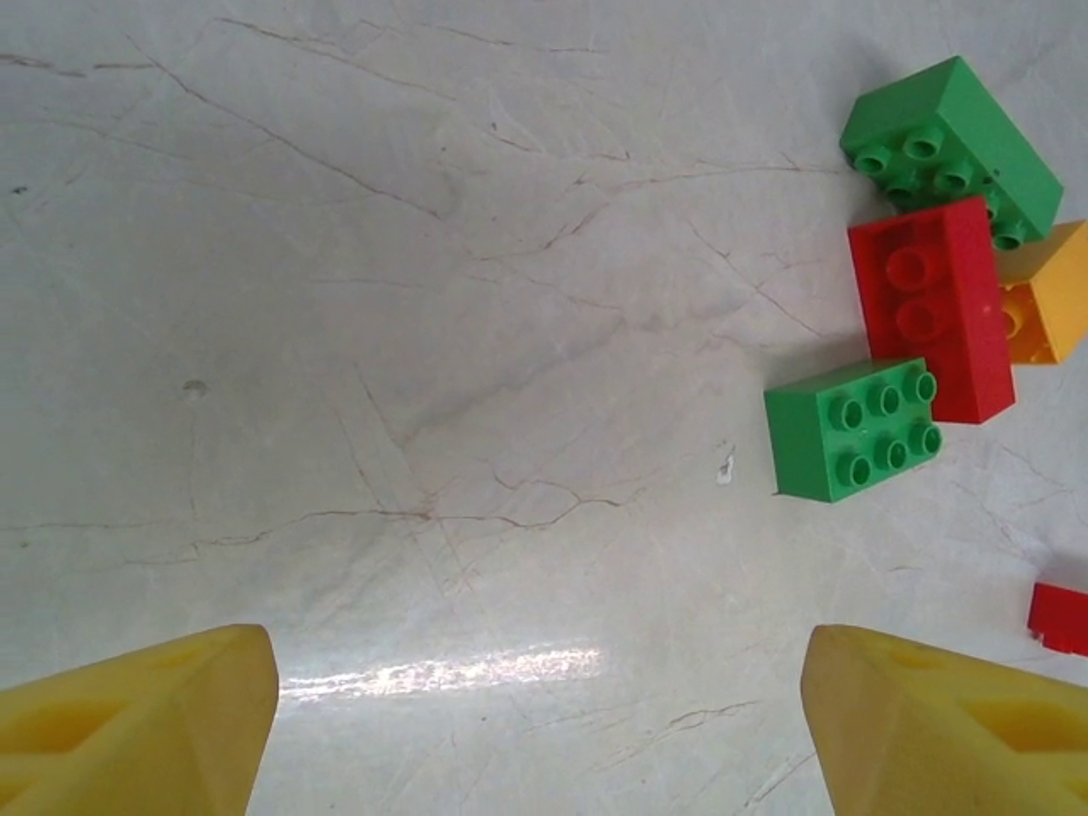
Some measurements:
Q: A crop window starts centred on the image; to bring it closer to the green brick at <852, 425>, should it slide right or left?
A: right
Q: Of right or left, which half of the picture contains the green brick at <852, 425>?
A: right
